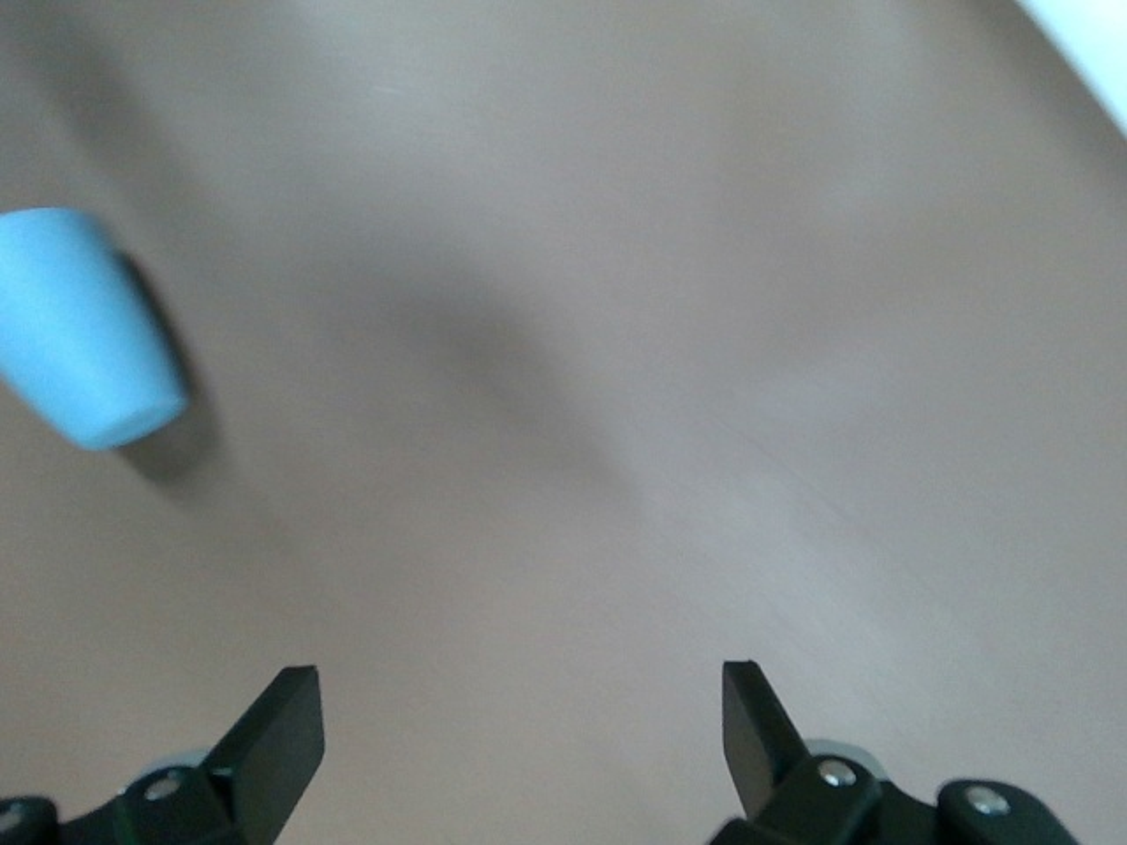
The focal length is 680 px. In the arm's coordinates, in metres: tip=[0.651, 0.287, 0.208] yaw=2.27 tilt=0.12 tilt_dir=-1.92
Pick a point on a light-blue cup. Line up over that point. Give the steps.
Light-blue cup: at (88, 360)
Spot straight below the gripper: (568, 532)
Error right in the picture: about -0.228 m
Error up in the picture: about 0.094 m
Picture right, in the arm's axes = (cos(yaw), sin(yaw)) = (cos(2.27), sin(2.27)) = (-0.644, 0.765)
Picture up, in the arm's axes = (-sin(yaw), cos(yaw)) = (-0.765, -0.644)
Move = error right * picture right + error up * picture up = -0.228 * (-0.644, 0.765) + 0.094 * (-0.765, -0.644) = (0.075, -0.235) m
Goal = tip + move = (0.651, 0.287) + (0.075, -0.235) = (0.726, 0.052) m
Length of the move = sqrt(0.075^2 + (-0.235)^2) = 0.247 m
Lined up before the move (within 0.02 m)? 0.247 >= 0.02, so no
